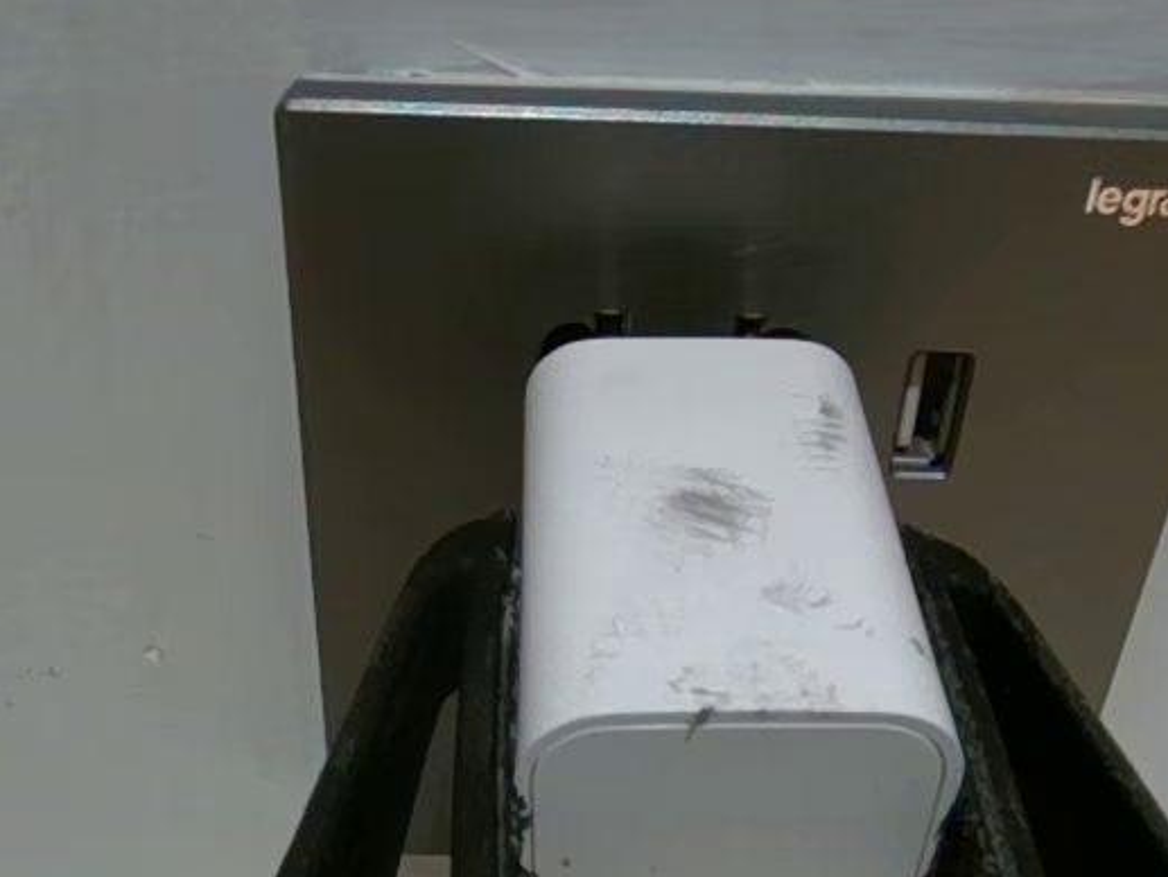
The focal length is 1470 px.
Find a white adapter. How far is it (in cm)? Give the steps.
Pixel: (730, 699)
Endpoints: (518, 753), (959, 753)
Size in pixels = 959 - 518 = 441 px
Actual size ~ 2.9 cm
Depth = focal length * actual size / size in pixels = 1470 * 2.9 / 441 = 9.7 cm
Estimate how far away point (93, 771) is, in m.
0.170
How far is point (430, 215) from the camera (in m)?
0.125
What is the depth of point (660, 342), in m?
0.122
